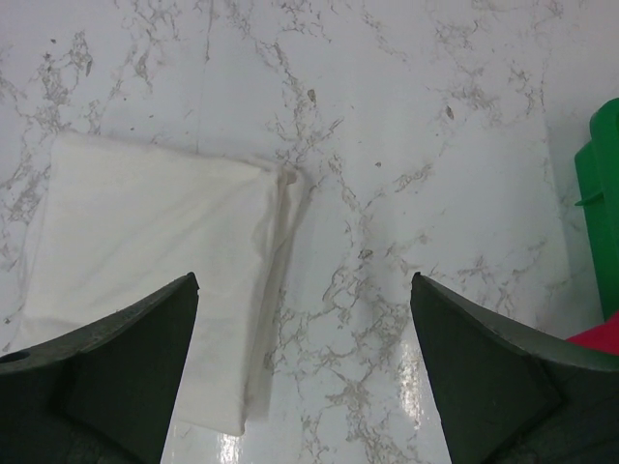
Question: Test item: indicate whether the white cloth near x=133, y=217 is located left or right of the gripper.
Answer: left

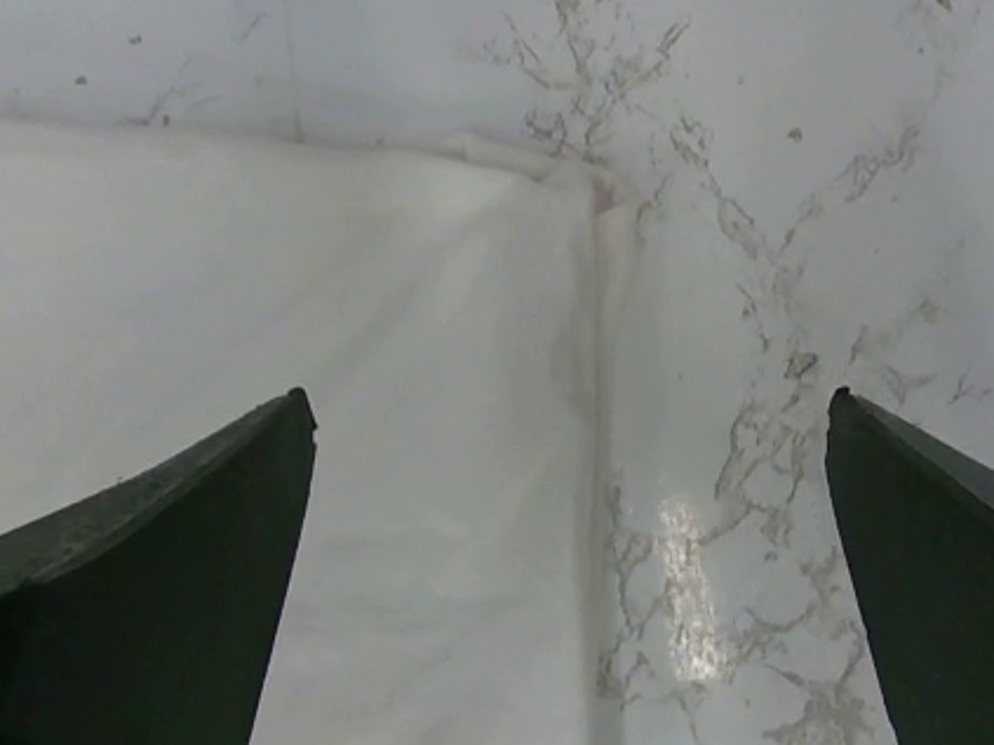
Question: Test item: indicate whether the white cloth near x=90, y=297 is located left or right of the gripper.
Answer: left

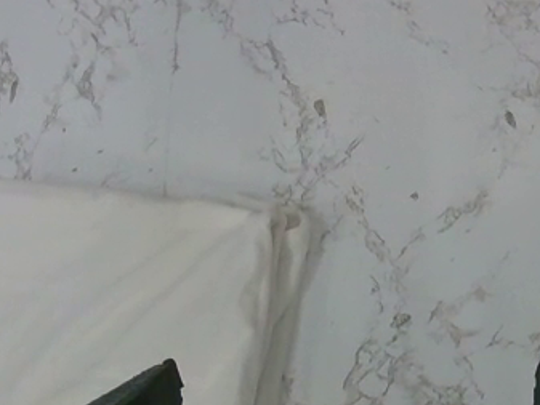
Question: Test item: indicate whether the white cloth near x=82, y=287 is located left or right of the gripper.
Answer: left

